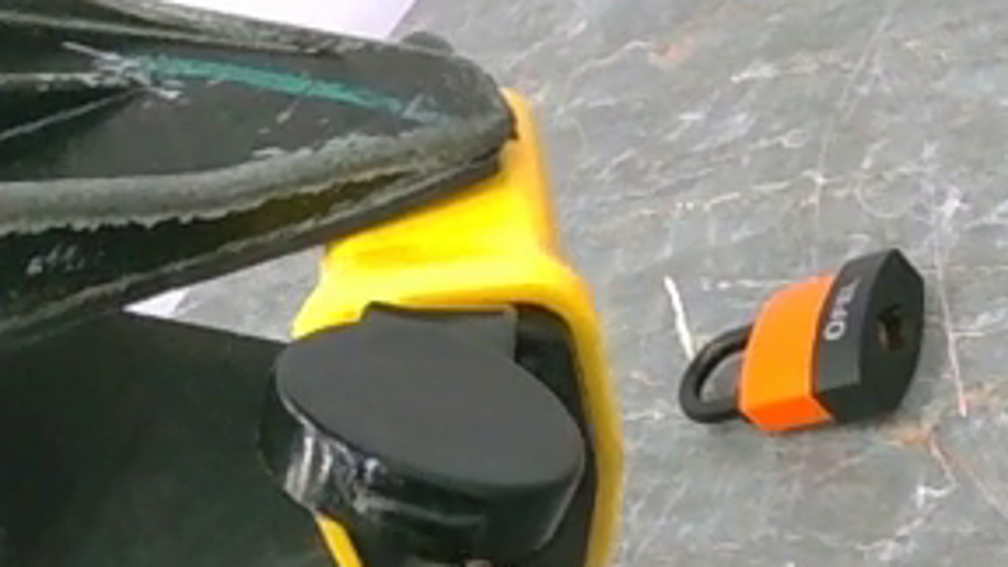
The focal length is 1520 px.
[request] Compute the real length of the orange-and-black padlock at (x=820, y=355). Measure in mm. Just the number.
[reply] 71
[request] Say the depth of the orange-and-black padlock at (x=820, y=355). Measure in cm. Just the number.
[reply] 38.9
